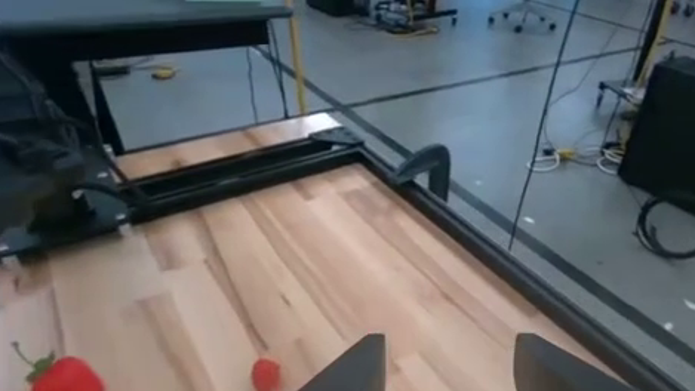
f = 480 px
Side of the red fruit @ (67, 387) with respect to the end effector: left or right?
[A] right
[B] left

[B]

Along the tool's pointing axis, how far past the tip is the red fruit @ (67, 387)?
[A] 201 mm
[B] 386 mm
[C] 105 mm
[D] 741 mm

[A]

